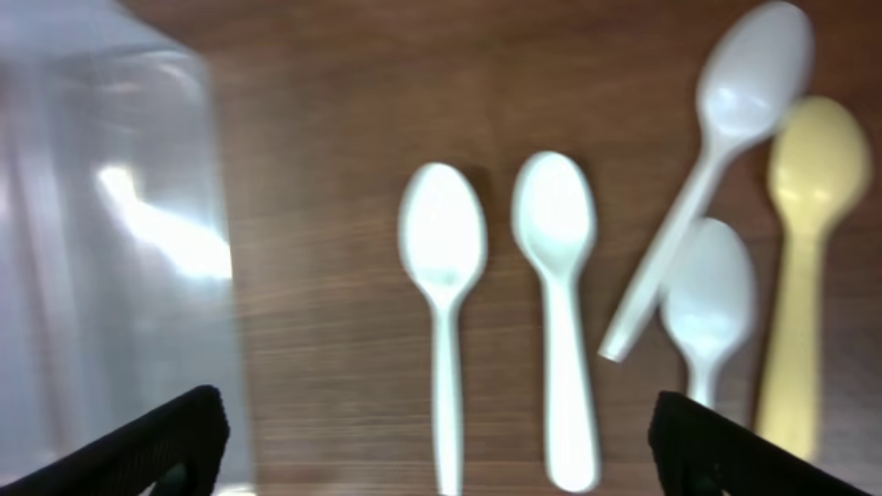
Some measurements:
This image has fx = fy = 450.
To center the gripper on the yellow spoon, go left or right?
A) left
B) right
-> B)
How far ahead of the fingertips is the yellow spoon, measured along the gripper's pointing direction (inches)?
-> 5 inches
